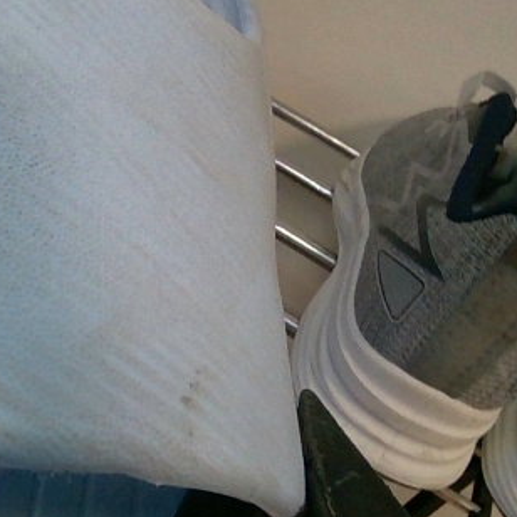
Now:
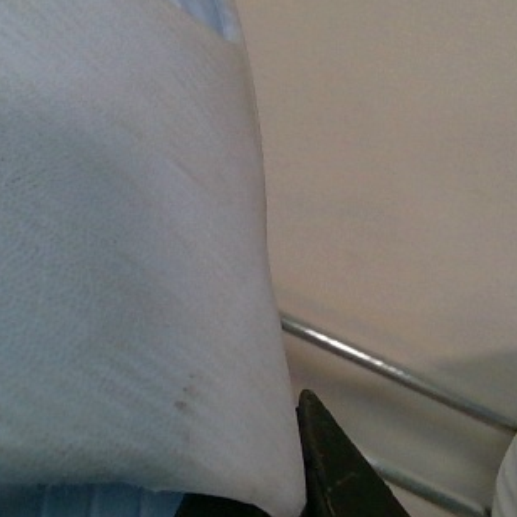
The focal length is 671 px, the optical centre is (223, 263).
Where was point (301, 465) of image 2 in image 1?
moved
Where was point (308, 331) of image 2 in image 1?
hidden
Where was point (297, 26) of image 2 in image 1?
out of view
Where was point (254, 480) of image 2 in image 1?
moved
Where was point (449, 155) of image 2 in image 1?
out of view
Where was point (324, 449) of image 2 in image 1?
on the gripper
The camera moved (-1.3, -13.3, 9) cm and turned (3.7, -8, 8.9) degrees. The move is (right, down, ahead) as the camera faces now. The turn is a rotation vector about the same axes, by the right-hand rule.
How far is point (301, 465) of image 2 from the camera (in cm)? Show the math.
Match in image 1: it moved, so can't triangulate
Depth ≈ 7.5 cm
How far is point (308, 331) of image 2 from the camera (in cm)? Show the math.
Match in image 1: hidden, so can't triangulate
Depth ≈ 38.9 cm
